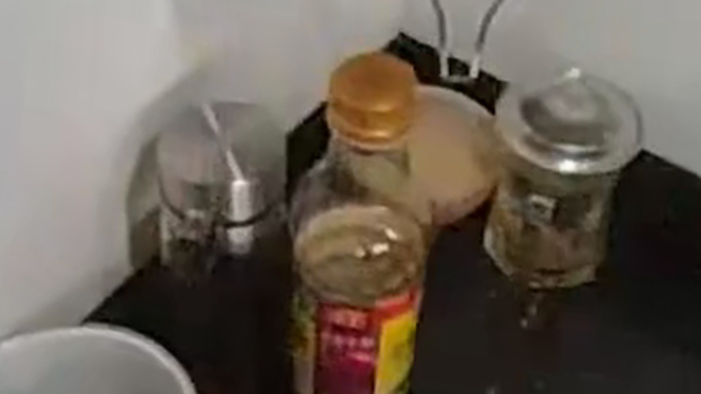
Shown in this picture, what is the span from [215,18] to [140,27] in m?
0.048

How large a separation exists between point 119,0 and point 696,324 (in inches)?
16.18

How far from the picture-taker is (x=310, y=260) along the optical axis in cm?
68.8

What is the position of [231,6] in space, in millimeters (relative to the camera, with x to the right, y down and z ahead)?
(-61, -98, 695)

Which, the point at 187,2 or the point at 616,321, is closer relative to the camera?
the point at 187,2

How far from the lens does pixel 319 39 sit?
0.742 metres

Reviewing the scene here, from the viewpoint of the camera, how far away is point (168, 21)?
66.8cm

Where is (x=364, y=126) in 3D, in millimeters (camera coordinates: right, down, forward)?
(6, -32, 609)

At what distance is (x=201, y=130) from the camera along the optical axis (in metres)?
0.673

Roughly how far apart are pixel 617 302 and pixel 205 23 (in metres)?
0.320

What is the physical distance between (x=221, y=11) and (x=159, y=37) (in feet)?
0.128

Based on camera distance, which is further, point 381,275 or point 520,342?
point 520,342

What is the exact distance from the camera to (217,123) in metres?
0.672

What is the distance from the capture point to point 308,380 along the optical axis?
2.356 ft

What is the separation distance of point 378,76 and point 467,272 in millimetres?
267

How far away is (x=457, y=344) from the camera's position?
2.754 ft

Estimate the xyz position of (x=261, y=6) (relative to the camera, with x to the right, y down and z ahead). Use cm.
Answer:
(-4.7, -10.0, 70.9)

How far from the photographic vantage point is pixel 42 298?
0.692 meters

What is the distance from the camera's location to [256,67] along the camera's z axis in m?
0.724

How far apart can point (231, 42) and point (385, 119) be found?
0.435 feet
